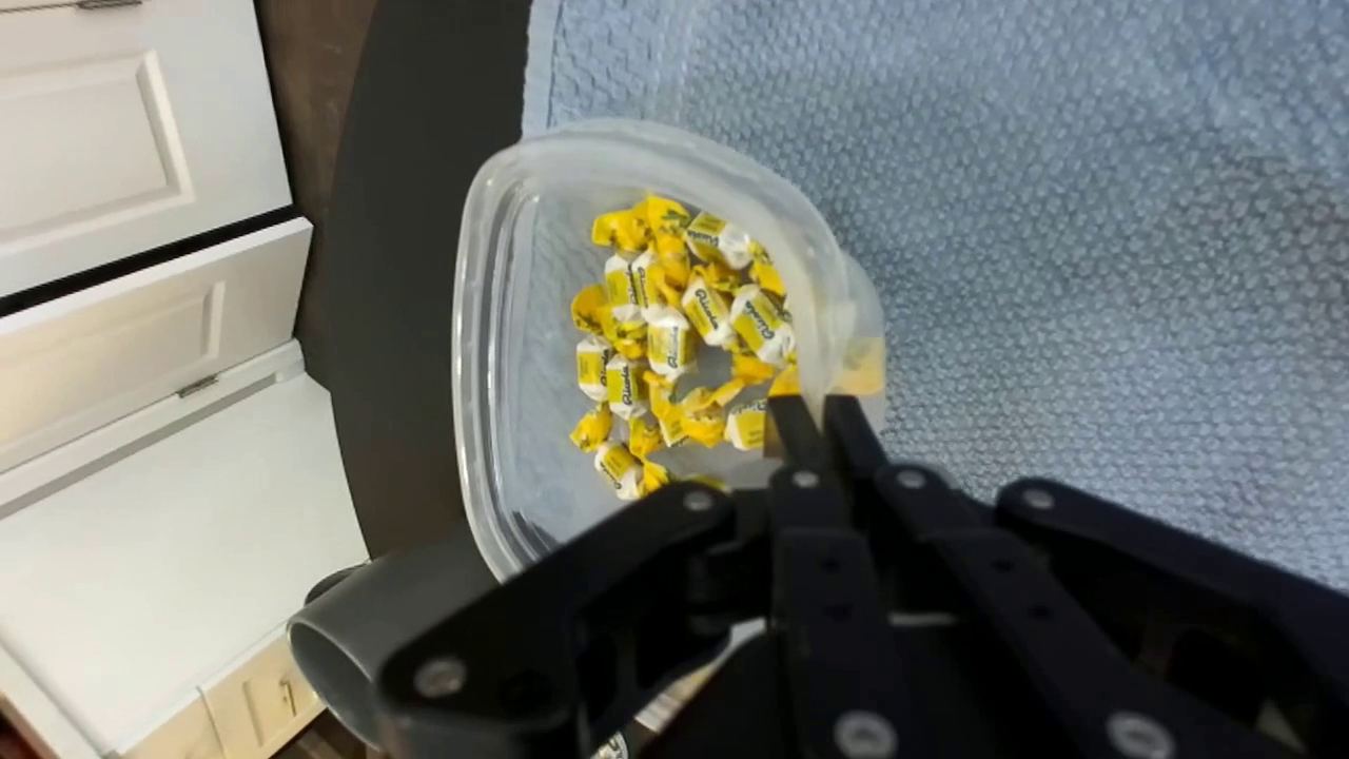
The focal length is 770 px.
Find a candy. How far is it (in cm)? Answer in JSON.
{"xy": [761, 325], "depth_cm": 20.1}
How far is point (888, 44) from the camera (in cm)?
20.6
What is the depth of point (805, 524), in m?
0.115
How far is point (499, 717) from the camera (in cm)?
8.5
